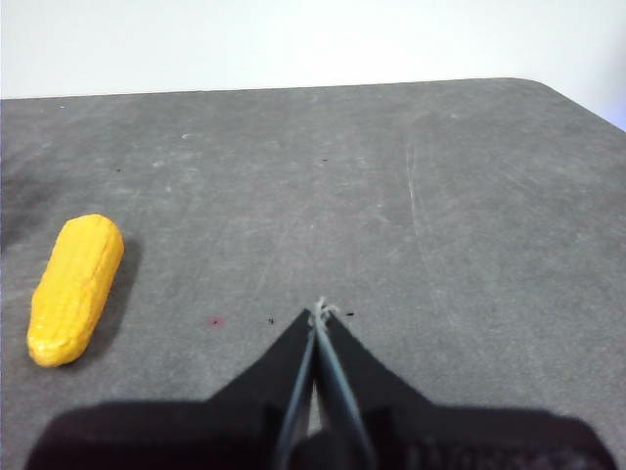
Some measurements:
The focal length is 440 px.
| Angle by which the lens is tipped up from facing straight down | 55° |
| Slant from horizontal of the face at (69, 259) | 3° |
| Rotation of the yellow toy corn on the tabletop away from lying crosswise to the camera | 81° |
